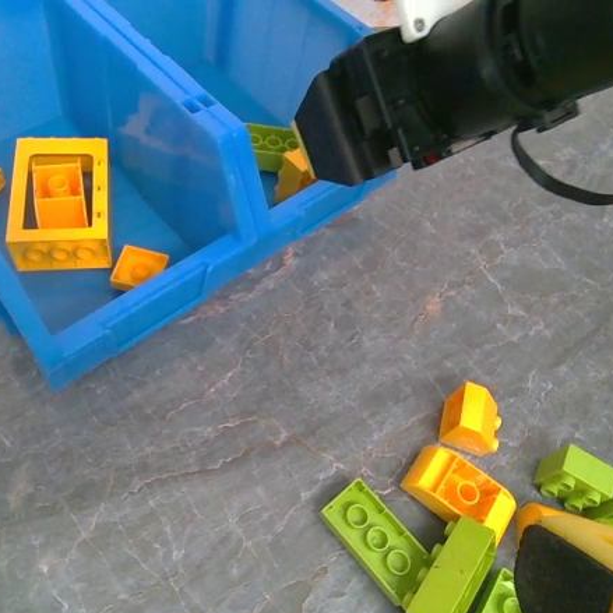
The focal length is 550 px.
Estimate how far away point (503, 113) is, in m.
0.239
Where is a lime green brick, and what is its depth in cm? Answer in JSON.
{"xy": [573, 475], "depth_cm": 32.0}
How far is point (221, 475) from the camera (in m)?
0.326
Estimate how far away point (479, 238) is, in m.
0.449
